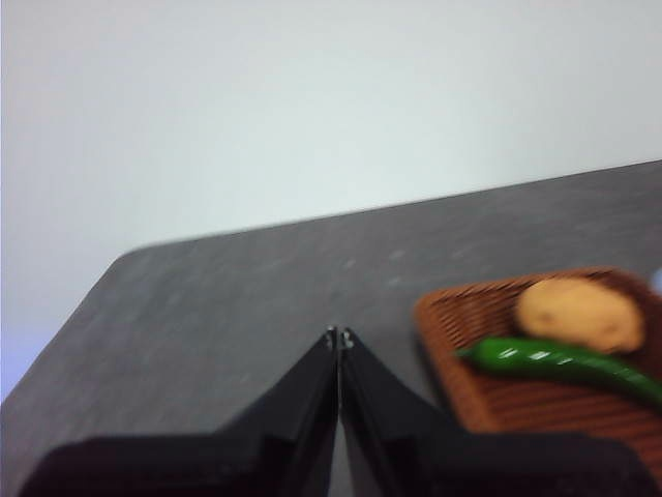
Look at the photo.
Prompt: Where along the depth axis is the basket at pixel (497, 398), counting from the camera? No need to be exact.
Response: 37 cm

Prompt: From the camera, how far is the point at (507, 20)? No need to be exact.
Response: 70 cm

Prompt: How much distance lies between the basket at pixel (497, 398) and the point at (21, 184), point to point? No need to be exact.
Response: 73 cm

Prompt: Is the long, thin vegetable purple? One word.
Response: Green

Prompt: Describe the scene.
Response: A dark gripper points over a grey surface with a pale wall behind it. On the right, a brown container holds a long green vegetable and a lumpy tan item. The rest of the surface is mostly bare, with a few faint light spots.

Prompt: Give me the depth of the point at (21, 184). No need to be exact.
Response: 72 cm

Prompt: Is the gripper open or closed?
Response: It looks closed.

